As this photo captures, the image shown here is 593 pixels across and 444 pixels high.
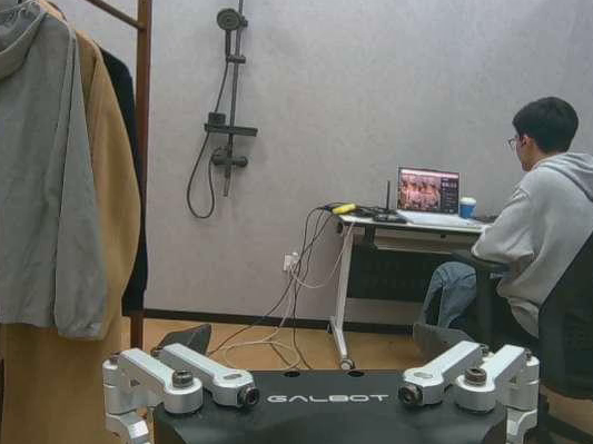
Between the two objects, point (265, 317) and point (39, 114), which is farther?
point (265, 317)

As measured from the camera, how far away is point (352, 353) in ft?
7.517

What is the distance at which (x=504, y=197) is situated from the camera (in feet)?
8.150

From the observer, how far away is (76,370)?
3.225ft

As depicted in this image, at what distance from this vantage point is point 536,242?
4.615 feet

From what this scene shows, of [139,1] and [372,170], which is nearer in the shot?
[139,1]

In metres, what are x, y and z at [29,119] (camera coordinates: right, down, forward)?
(-0.513, -0.197, 0.835)

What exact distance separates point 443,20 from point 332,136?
837 mm

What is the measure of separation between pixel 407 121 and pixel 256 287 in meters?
1.243

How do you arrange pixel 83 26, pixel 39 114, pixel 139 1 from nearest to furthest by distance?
pixel 39 114 → pixel 139 1 → pixel 83 26

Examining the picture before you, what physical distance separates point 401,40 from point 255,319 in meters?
1.725

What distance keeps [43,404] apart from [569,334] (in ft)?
4.782

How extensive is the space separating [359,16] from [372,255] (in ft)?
4.093

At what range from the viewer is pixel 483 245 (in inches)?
57.54

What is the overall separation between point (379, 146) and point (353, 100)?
11.22 inches

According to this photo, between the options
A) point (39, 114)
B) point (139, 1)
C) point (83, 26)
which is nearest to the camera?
point (39, 114)

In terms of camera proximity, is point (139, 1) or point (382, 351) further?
point (382, 351)

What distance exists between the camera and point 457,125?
242.7cm

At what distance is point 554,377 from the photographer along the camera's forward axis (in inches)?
49.69

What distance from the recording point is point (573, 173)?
140.1 centimetres

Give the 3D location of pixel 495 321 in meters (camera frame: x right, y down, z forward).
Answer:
(0.691, 0.344, 1.517)

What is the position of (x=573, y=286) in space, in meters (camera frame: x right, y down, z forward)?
(0.781, 0.182, 1.233)

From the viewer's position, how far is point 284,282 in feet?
8.199
